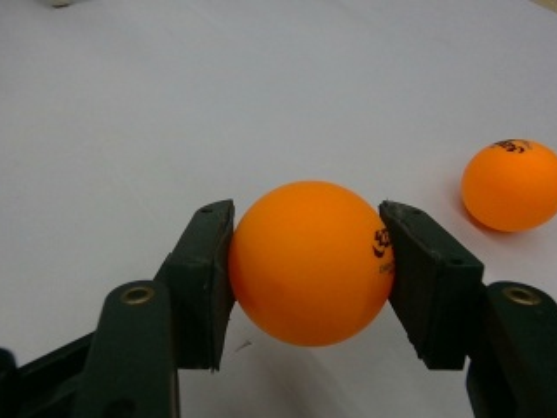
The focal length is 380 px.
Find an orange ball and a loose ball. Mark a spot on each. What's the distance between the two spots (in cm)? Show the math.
Orange ball: at (308, 262), depth ≈ 6.8 cm
Loose ball: at (514, 185), depth ≈ 15.0 cm
Offset in the image plane ≈ 9.1 cm
Depth offset = 15.0 - 6.8 = 8.2 cm
Total distance = √(offset in the image plane² + depth offset²) = √(9.1² + 8.2²) = 12.2 cm
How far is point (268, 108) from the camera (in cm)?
21.1
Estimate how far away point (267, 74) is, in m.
0.230
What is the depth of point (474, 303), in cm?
6.6
